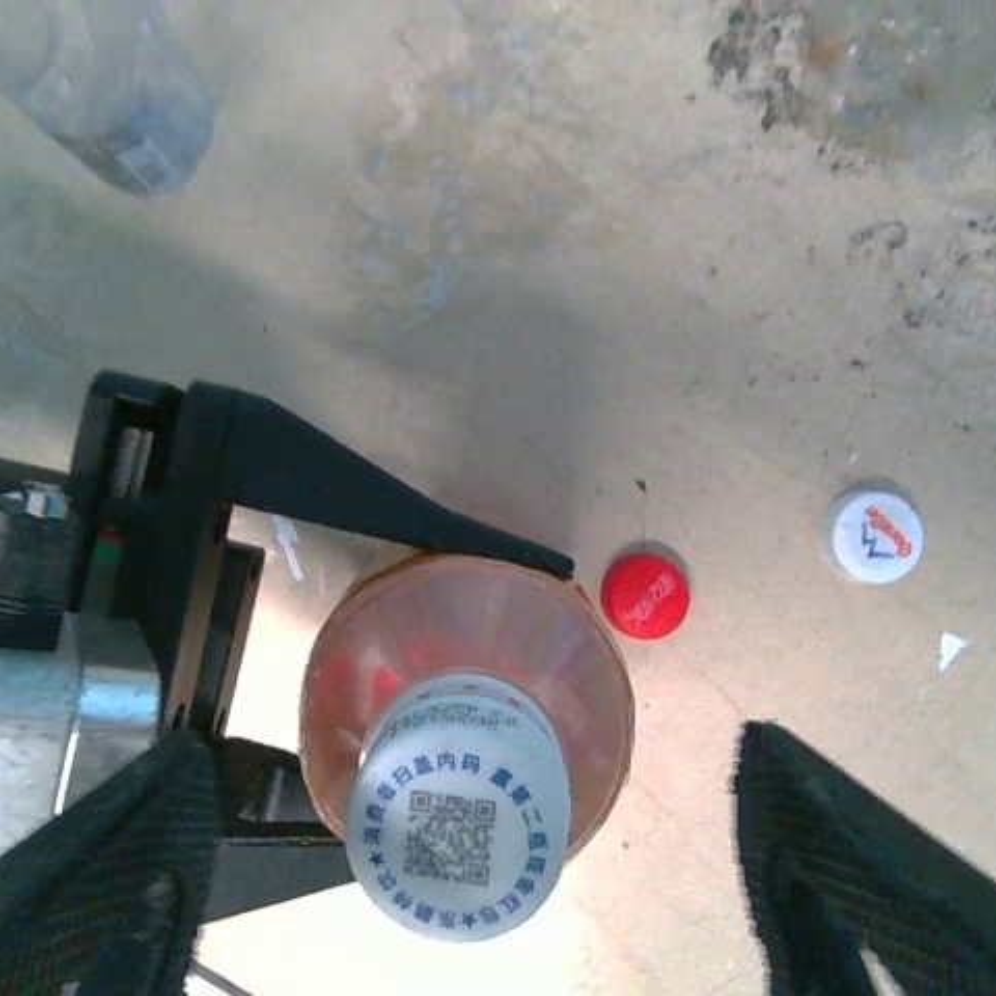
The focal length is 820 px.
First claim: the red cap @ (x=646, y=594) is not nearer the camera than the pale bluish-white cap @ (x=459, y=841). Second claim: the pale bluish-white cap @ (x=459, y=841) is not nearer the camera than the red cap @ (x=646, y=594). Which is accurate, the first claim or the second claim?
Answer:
the first claim
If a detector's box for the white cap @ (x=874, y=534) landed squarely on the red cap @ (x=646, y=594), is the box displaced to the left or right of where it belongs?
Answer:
left
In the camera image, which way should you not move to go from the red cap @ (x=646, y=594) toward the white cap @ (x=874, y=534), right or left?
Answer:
left
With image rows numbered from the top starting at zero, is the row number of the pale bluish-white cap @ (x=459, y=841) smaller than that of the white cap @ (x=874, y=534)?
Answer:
no
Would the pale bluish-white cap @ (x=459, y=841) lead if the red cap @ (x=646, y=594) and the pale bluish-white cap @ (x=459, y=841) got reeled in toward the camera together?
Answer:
yes
